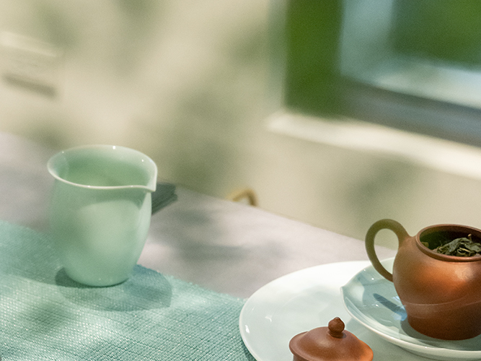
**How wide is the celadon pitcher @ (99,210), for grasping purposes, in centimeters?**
8.6cm.

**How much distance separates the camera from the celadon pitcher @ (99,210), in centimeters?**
132.7cm.

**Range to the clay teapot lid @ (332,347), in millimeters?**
1224mm.

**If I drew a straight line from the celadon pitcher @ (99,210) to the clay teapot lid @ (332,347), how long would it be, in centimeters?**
23.3cm.

